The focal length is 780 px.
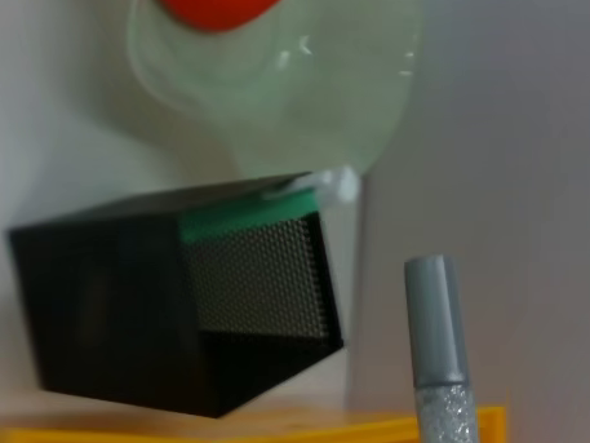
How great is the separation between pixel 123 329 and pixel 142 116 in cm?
13.0

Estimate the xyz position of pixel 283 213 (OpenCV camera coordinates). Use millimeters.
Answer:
(-4, -3, 293)

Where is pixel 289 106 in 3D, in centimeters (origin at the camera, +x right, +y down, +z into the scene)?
(-0.3, -6.5, 43.8)

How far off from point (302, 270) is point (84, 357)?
0.091m

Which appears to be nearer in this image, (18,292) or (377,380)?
(18,292)

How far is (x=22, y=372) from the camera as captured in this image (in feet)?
1.055

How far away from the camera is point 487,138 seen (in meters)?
0.452

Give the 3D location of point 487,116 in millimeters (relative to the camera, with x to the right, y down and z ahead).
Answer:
(110, -60, 454)

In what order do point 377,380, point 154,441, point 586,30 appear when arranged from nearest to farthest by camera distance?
point 154,441, point 586,30, point 377,380

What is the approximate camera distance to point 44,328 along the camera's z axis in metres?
0.314

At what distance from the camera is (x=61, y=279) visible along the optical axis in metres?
0.298

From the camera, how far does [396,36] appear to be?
45.4 cm

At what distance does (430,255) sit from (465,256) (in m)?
0.022

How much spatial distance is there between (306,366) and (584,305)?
180 mm

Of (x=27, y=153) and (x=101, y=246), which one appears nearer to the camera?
(x=101, y=246)

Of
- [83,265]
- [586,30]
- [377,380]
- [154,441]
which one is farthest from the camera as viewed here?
[377,380]

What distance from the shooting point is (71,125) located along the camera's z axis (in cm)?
34.4

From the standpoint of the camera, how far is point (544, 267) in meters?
0.423

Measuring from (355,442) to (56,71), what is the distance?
201mm

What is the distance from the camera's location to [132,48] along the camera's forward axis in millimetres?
314

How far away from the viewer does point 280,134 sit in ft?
1.380

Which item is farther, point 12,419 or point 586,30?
point 586,30

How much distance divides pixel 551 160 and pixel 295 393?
19.0 cm
